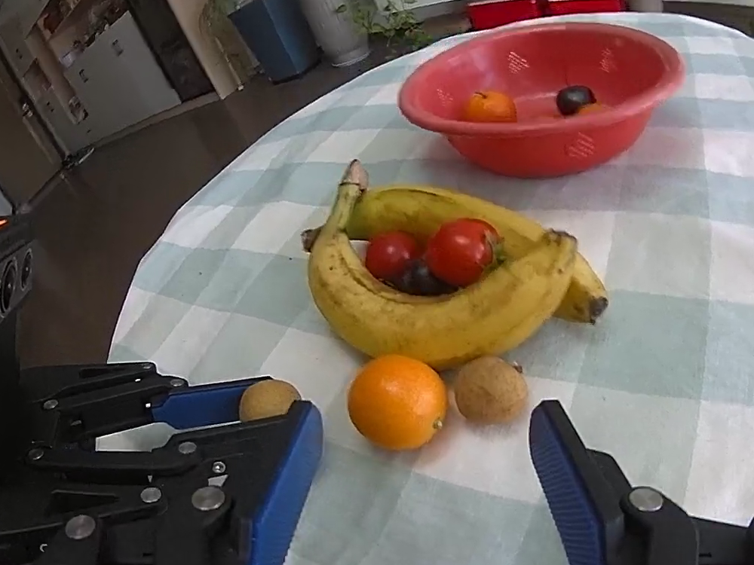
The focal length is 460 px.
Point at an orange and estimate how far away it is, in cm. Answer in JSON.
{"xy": [397, 396], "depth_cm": 16.5}
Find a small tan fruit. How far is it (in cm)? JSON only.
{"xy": [489, 386], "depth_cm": 16.9}
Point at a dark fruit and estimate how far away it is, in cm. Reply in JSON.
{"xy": [573, 97], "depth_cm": 30.1}
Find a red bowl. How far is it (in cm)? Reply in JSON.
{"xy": [632, 70], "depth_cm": 28.9}
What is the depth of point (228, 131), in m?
2.245
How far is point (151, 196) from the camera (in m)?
2.059
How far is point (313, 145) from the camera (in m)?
0.420
